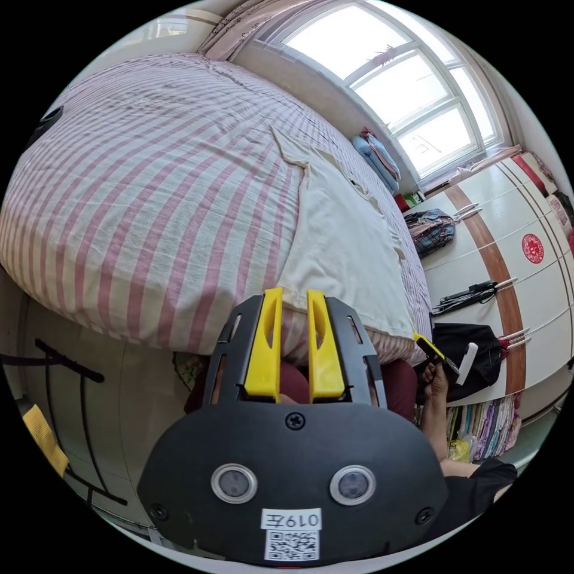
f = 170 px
Input: From the camera's viewpoint, is the spot at pixel (330, 247) closer in than the spot at pixel (391, 332)? Reply YES or NO.
Output: YES
Input: From the camera's viewpoint, is the spot at pixel (430, 232) closer in than the spot at pixel (429, 310)? Reply YES or NO.
Output: NO
Input: From the camera's viewpoint, is the spot at pixel (315, 208) closer in than the spot at pixel (319, 415)? Reply YES or NO.
Output: NO
Input: What's the camera depth reading for the spot at pixel (401, 312)? I need it in cm.
Output: 59.8 cm or so.
